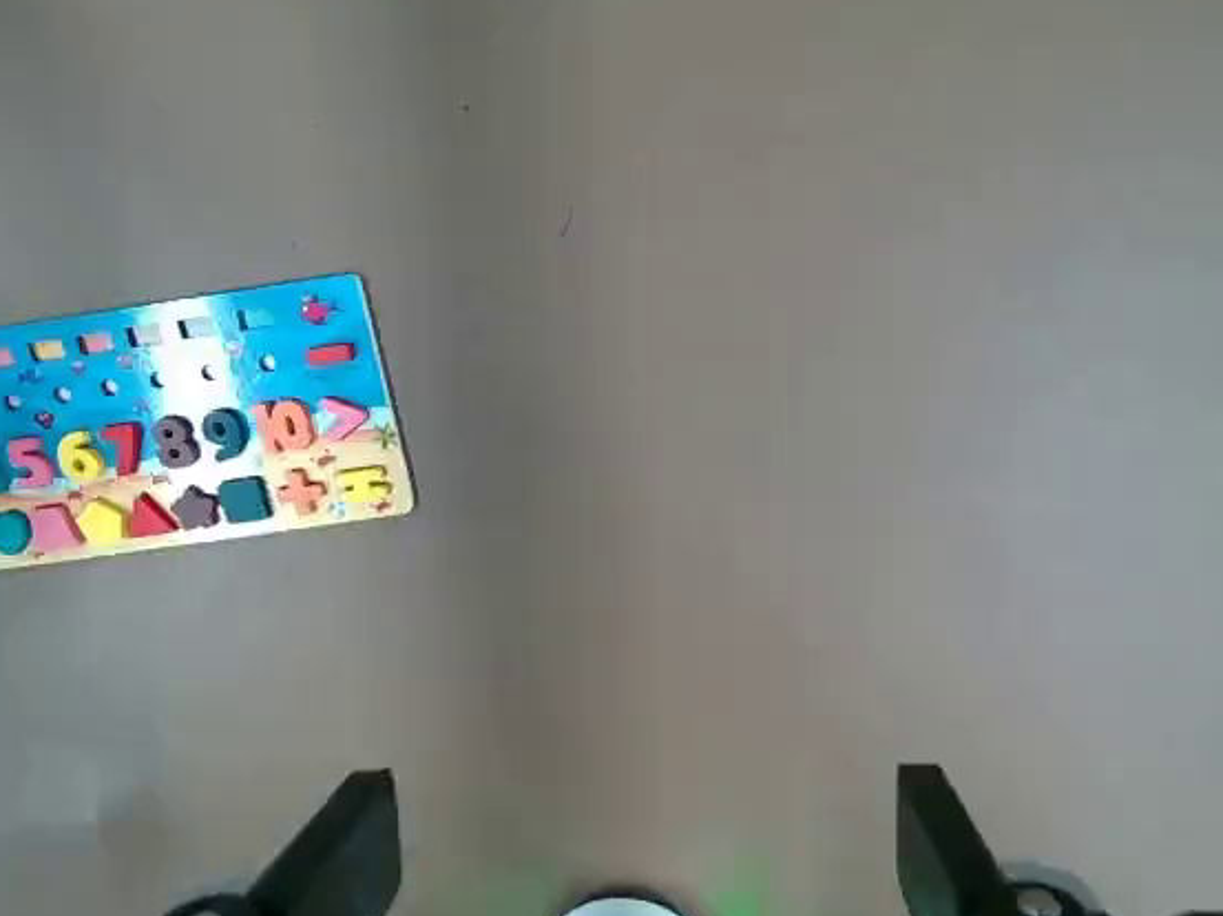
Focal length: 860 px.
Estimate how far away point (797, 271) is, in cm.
59.5
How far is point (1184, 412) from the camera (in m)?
0.616
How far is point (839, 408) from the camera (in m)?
0.620
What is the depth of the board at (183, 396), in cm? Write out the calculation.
Physical span ≈ 17.9 cm
Edges: (170, 300), (204, 541)
Apparent span = √((204 − 170)² + (541 − 300)²) = 243 px
Depth = focal length × physical span / apparent span = 860 × 17.9 / 243 = 63.3 cm
